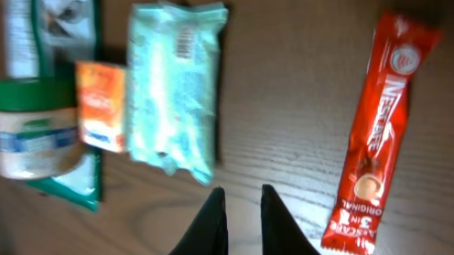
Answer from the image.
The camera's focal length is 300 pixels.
Input: To help someone find the red packet at (x=404, y=42), should I tell them to look right of the blue-green packet at (x=174, y=51) in the image?
Output: Yes.
Input: Listing the red packet at (x=404, y=42) and the blue-green packet at (x=174, y=51) by position from left to right, someone accidentally reversed the order. Which ended up first, the red packet at (x=404, y=42) or the blue-green packet at (x=174, y=51)?
Output: The red packet.
